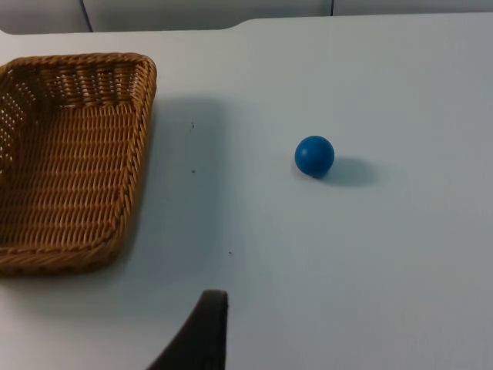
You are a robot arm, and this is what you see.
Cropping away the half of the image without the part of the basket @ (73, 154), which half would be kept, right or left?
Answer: Left.
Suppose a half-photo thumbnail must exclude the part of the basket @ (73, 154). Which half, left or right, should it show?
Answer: Right.
